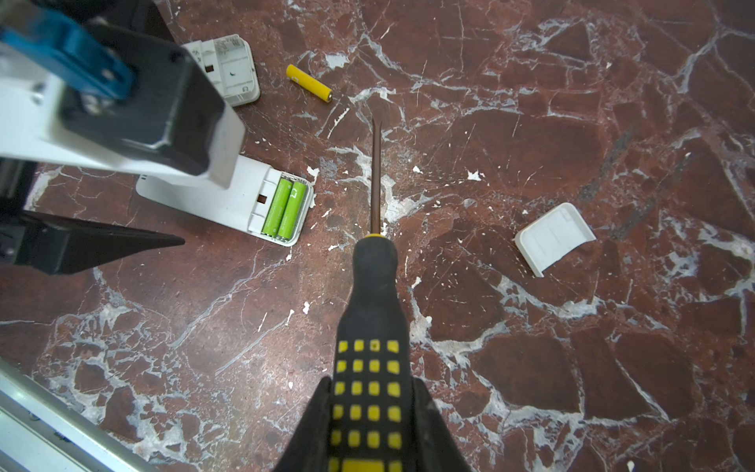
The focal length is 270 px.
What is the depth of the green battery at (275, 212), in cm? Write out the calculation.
True size ≈ 4.3 cm
Endpoints: (268, 235), (286, 180)
Apparent size = sqrt((286 - 268)^2 + (235 - 180)^2) = 58 px
Distance from the camera = focal length * true size / apparent size = 270 * 4.3 / 58 = 20.0 cm
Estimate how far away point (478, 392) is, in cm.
20.9
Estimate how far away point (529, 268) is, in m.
0.223
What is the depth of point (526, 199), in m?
0.230
